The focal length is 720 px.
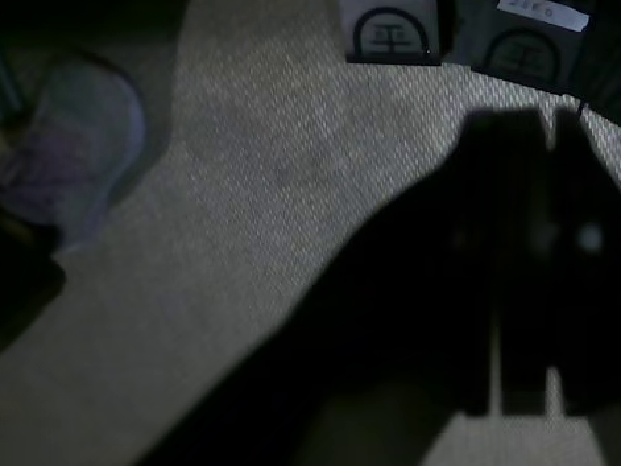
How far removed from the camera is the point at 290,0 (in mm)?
673

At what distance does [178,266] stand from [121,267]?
67 mm

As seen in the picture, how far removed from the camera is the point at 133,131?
777 millimetres

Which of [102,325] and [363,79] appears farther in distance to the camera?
[102,325]

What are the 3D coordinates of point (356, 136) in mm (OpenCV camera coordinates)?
(47, -95, 718)

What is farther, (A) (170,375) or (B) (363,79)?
(A) (170,375)

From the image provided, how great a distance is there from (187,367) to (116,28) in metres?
0.41

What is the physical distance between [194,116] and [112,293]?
262mm

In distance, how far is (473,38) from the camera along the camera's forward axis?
61.0 centimetres

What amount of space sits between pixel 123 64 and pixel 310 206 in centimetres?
22.4

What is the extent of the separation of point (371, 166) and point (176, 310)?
312 millimetres

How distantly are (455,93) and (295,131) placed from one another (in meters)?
0.17

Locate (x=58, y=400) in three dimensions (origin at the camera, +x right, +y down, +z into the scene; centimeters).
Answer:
(-30.3, 21.0, 104.4)

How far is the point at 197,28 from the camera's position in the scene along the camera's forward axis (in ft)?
2.36

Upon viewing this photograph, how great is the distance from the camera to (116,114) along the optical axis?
2.496 ft

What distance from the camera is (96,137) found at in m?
0.77

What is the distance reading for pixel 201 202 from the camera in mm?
816

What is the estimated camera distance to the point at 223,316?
88.7 cm

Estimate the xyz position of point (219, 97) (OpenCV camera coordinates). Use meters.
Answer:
(-0.083, -0.133, 0.746)

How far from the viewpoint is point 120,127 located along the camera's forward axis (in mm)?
766
